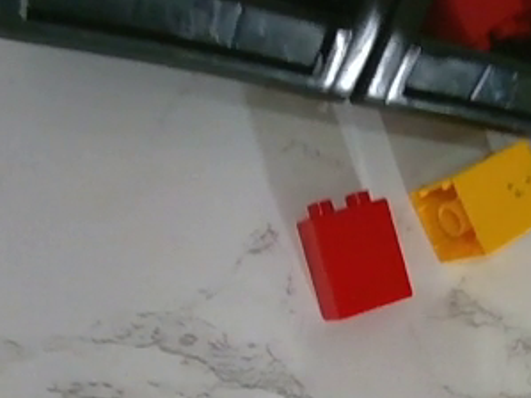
Query: Which way does the yellow lego @ (471, 214) need to move, left or right, to be horizontally centred in the photo?
Result: Left
Query: As the image shows it, is the red lego @ (352, 251) left or right of the yellow lego @ (471, 214)?
Result: Left
Query: is the red lego @ (352, 251) more than 4.9 cm across
Result: No
